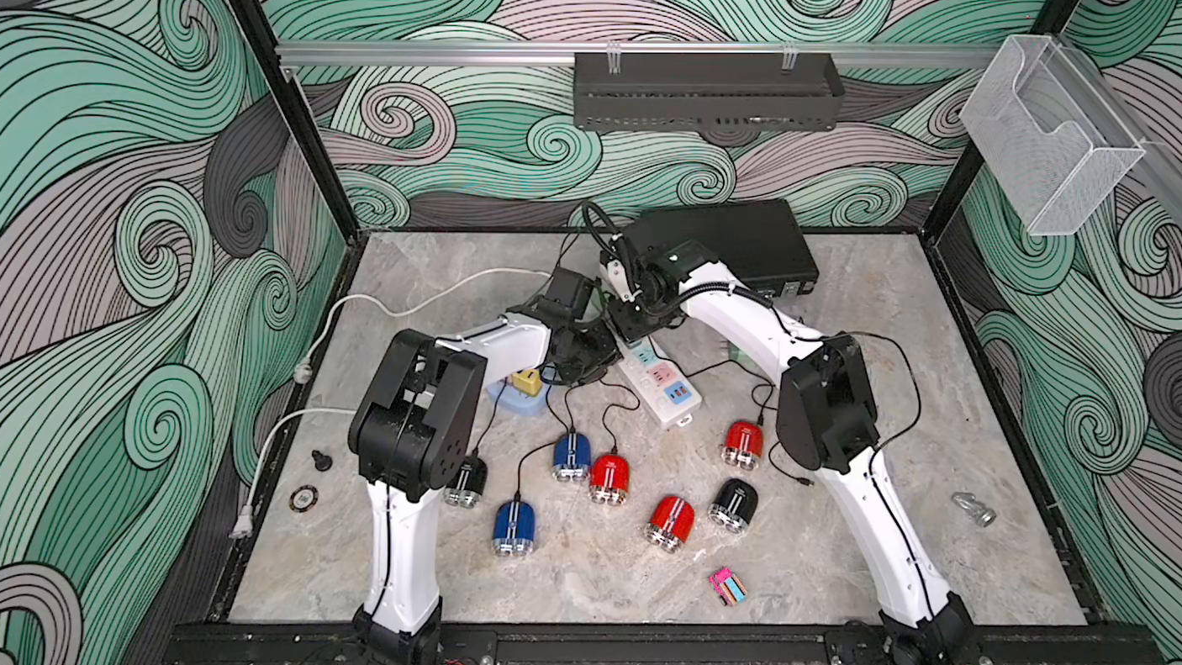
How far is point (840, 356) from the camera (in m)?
0.618
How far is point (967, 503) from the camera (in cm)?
86.9
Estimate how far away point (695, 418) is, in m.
0.962
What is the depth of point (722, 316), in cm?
69.9
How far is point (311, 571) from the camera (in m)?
0.824
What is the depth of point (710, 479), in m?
0.907
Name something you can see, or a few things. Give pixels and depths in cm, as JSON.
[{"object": "black shaver", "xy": [736, 503], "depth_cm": 85.2}, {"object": "pink striped small box", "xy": [731, 591], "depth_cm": 77.7}, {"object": "white power cord", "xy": [301, 372], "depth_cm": 106.0}, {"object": "small tape ring", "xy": [303, 498], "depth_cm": 88.6}]
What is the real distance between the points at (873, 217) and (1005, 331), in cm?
33.0
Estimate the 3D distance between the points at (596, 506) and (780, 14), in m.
0.790
